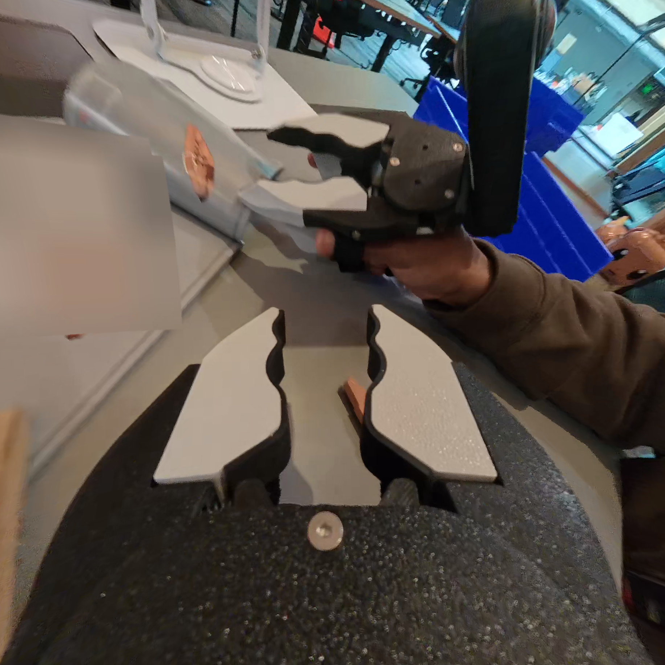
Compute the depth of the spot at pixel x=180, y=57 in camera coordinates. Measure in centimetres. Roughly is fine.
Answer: Roughly 32 centimetres.
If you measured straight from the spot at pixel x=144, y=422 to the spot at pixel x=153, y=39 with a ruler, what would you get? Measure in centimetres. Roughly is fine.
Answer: Roughly 42 centimetres in a straight line.
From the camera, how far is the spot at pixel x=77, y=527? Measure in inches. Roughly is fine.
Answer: 2 inches from the camera.
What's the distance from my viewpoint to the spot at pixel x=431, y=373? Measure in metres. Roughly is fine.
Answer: Roughly 0.09 metres from the viewpoint.
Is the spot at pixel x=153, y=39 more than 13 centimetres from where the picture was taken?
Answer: Yep.
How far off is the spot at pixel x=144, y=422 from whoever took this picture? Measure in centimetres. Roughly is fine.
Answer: About 7 centimetres.
